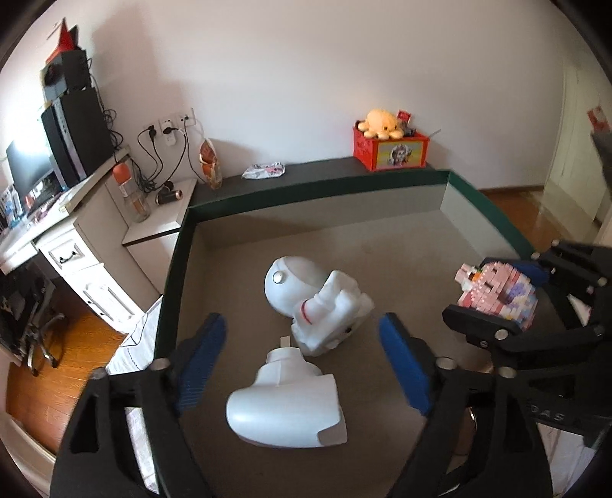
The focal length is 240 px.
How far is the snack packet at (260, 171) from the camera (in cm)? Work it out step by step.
Physical span ≈ 19.2 cm
Edges: (243, 173), (285, 169)
Span in pixels = √((285 - 243)² + (173 - 169)²) = 42 px
Depth = focal length · physical span / span in pixels = 240 · 19.2 / 42 = 109.7 cm
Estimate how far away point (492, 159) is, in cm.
127.5
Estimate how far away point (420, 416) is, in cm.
10.6
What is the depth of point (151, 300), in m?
0.910
